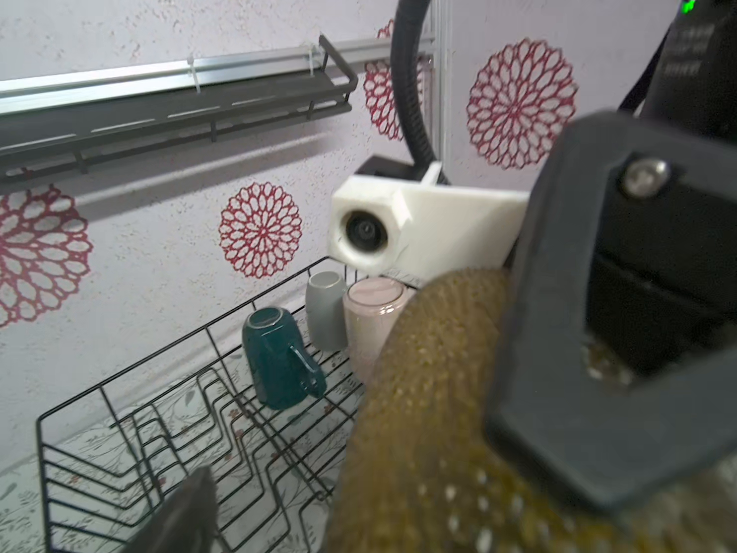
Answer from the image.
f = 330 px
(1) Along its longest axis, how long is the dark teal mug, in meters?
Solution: approximately 0.126 m
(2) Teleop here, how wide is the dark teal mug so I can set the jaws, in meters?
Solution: approximately 0.074 m
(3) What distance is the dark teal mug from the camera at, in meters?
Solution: approximately 0.420 m
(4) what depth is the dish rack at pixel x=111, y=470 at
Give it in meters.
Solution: approximately 0.430 m
